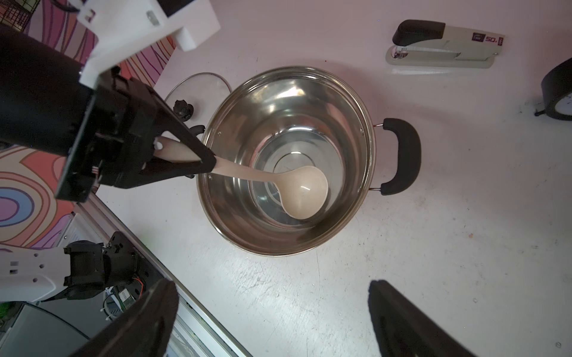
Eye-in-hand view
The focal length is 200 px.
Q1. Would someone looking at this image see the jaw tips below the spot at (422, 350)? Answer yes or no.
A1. No.

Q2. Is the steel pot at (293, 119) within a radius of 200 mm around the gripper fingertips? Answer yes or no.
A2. No

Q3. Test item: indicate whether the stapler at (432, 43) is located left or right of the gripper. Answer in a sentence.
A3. Relative to the gripper, the stapler at (432, 43) is on the right.

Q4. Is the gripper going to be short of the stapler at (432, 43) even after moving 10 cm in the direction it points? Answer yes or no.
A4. Yes

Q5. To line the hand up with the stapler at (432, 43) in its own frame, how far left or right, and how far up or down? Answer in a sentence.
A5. The sideways and vertical offset from the gripper's axis to the stapler at (432, 43) is 246 mm to the right and 124 mm up.

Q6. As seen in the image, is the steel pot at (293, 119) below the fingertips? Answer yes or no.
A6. No.

